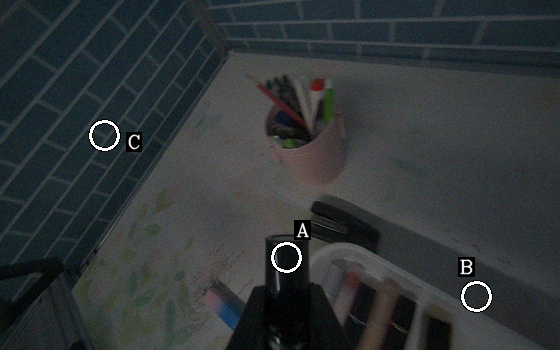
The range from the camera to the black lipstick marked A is 8 cm.
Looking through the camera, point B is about 22 cm away.
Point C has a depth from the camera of 47 cm.
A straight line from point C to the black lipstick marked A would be 60 cm long.
